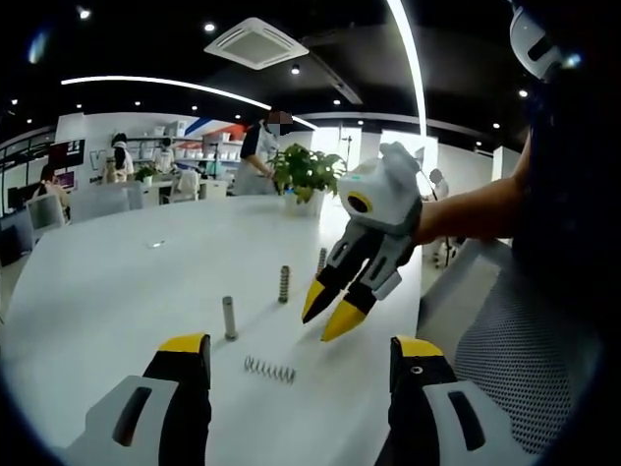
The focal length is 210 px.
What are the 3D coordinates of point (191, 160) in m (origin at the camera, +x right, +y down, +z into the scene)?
(-2.946, -1.828, 4.344)

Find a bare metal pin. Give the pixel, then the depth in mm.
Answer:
(229, 317), 201 mm

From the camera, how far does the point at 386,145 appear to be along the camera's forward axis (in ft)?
0.58

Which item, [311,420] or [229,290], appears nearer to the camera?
[311,420]

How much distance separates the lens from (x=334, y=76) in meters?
3.23

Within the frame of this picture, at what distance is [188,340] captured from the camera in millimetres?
83

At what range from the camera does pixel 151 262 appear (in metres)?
0.34

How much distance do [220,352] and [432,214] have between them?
0.978 ft

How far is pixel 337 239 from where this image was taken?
25.99 inches

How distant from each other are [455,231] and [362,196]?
167 millimetres

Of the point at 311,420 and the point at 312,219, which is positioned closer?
the point at 311,420

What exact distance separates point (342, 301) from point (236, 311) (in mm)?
158

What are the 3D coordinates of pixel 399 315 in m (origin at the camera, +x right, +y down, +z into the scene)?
(0.144, 0.130, 0.294)

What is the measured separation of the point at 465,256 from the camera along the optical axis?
297 millimetres

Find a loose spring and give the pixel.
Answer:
(268, 368)

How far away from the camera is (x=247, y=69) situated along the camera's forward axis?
9.945 ft

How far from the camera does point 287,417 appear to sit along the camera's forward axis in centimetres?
12.6

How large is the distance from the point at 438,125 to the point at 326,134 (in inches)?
127.57
